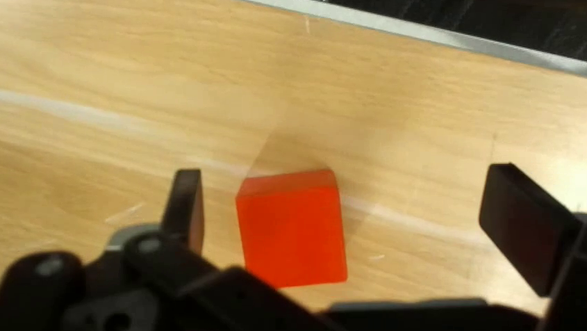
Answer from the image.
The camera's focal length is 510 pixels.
the block near x=292, y=230 → the surface at x=342, y=142 length - 5 cm
the block near x=292, y=230 range from camera - 19 cm
measured depth of the surface at x=420, y=90 - 21 cm
the surface at x=278, y=35 distance from lens - 21 cm
the surface at x=342, y=142 distance from lens - 22 cm
the surface at x=580, y=163 range from camera - 21 cm
depth to the surface at x=293, y=123 - 22 cm
